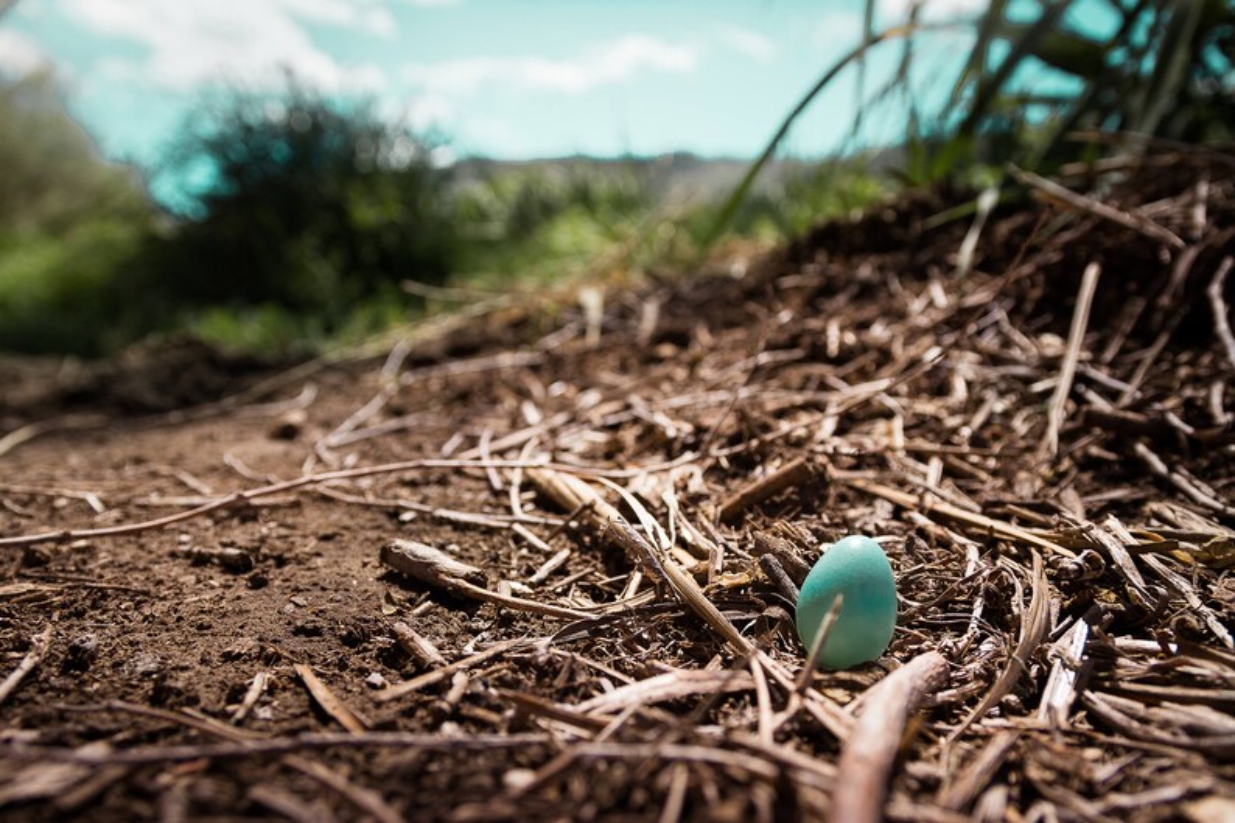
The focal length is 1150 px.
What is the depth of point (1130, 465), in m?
0.309
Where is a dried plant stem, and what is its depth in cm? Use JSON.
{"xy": [1069, 361], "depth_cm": 34.0}
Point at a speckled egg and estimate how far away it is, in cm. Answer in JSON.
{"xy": [857, 607], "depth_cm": 23.2}
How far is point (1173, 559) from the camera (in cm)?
26.3
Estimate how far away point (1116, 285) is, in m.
0.380
